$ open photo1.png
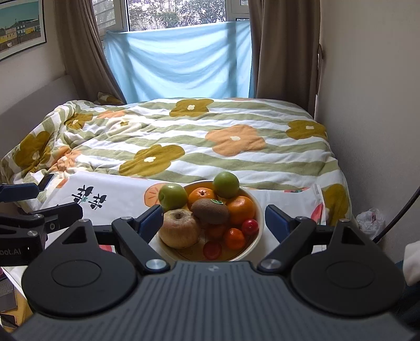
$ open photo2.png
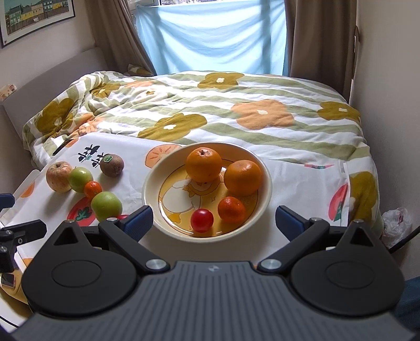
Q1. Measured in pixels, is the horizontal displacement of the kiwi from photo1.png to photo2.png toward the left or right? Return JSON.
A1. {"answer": "left"}

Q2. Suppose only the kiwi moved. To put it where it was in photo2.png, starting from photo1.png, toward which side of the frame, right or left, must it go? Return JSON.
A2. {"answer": "left"}

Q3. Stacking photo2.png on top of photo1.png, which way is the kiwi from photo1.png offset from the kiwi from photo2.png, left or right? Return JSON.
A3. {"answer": "right"}

